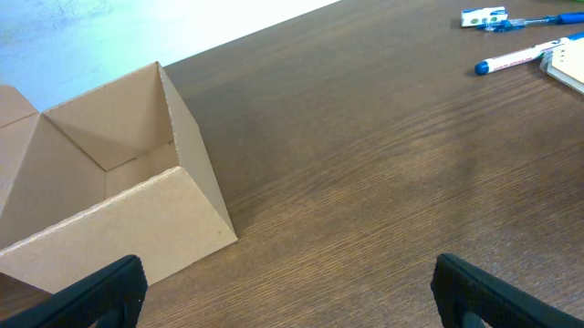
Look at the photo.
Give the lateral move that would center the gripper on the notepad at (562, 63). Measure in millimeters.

It comes to 283 mm right.

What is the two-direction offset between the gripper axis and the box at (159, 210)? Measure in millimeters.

The gripper should go 93 mm left and 48 mm down.

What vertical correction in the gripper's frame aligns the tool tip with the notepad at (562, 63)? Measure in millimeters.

Go 32 mm up.

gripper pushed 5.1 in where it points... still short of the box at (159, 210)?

no

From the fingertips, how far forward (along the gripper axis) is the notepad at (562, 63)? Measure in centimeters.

The notepad at (562, 63): 25.3 cm.

